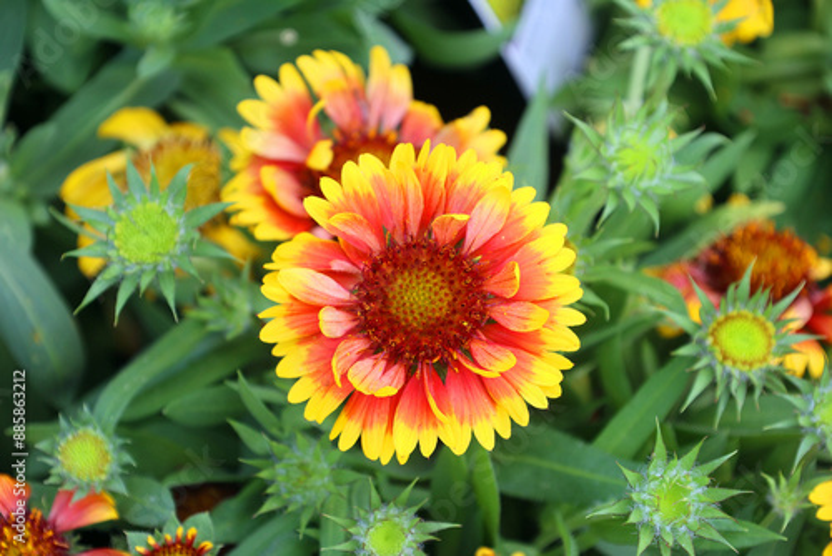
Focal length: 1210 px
- distance the surface at <772, 47> to the flower center disc near <420, 300> (cm): 19
- depth reading for the flower center disc near <420, 300> (cm): 26
- larger camera distance the surface at <772, 47> or the surface at <77, 438>: surface at <772, 47>
- the surface at <391, 445> depth value (cm): 25
- the surface at <423, 402> depth value (cm): 25
- est. distance the surface at <391, 445> to the surface at <423, 402> (cm): 1
